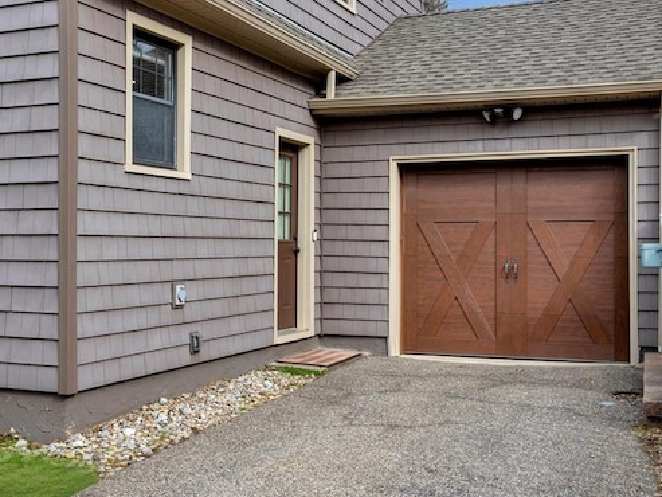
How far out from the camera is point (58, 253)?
4.96m

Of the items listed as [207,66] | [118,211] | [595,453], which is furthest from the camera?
[207,66]

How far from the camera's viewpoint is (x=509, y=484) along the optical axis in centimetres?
384

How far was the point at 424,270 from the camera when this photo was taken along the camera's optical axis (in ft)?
26.7

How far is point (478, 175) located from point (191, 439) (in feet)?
14.4

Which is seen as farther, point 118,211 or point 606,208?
point 606,208

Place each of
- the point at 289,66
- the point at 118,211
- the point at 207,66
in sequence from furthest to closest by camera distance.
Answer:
1. the point at 289,66
2. the point at 207,66
3. the point at 118,211

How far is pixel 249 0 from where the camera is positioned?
7073 mm

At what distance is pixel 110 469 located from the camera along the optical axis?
4.51m

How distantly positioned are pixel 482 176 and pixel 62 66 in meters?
4.50

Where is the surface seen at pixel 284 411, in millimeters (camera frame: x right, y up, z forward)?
(-354, -1237, 5588)

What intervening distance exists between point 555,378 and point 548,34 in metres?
4.47

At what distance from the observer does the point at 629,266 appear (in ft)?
23.6

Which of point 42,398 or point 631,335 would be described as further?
point 631,335

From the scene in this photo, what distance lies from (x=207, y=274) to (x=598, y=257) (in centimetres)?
394

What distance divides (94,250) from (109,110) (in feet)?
3.31

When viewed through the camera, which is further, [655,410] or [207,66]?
[207,66]

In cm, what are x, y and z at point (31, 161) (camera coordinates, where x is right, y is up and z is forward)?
(-202, 59, 507)

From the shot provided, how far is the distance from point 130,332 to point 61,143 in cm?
148

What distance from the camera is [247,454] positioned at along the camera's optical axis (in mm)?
4540

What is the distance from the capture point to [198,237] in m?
6.27

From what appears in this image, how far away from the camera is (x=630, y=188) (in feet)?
23.3

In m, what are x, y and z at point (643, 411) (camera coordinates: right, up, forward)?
(2.14, -1.12, 4.92)
